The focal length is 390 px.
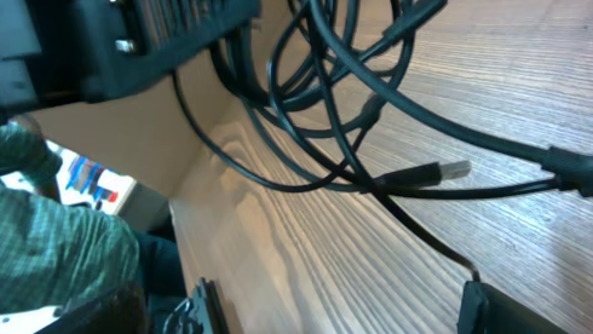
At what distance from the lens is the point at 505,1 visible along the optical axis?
34.1cm

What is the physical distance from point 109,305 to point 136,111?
0.79 metres

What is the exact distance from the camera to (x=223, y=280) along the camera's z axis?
521 millimetres

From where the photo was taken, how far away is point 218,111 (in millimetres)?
861

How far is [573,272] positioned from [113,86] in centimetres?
25.1

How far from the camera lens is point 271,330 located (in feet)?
1.30

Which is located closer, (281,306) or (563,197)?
(563,197)

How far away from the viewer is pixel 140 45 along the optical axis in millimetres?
172

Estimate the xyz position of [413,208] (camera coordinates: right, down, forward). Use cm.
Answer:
(9.6, 3.4, 32.1)

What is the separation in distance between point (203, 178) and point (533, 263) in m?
0.63

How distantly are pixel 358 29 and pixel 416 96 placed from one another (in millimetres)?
204

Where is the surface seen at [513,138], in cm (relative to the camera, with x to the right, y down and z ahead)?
(15.6, -2.0, 27.4)

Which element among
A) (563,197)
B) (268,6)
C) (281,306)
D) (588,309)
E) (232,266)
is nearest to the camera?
(588,309)

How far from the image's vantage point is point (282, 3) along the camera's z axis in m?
0.82

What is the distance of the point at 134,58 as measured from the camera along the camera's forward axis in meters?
0.17

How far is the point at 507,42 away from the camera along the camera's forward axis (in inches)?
12.55

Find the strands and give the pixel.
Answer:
(324, 97)

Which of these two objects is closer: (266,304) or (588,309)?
(588,309)
